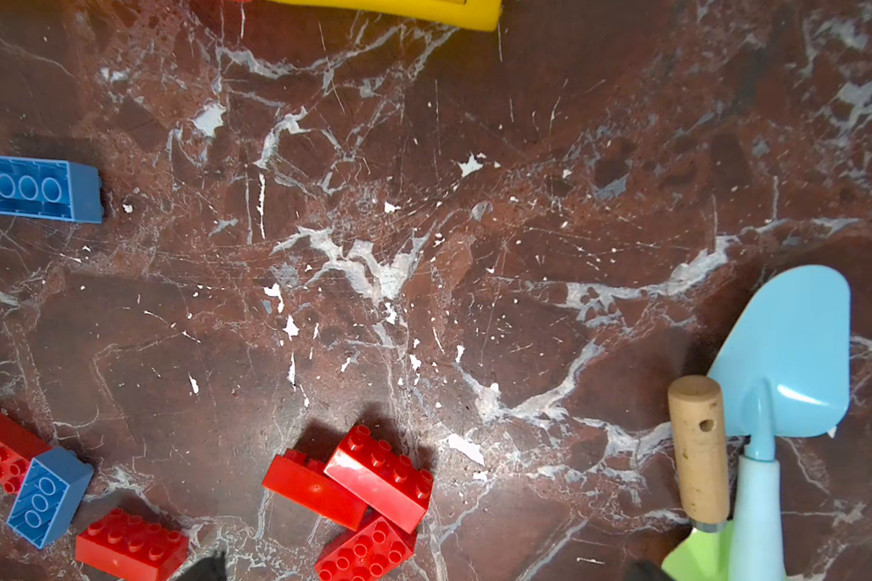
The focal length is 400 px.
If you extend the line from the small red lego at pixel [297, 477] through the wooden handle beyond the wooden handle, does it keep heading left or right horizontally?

Right.

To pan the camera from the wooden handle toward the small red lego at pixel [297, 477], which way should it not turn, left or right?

Right.

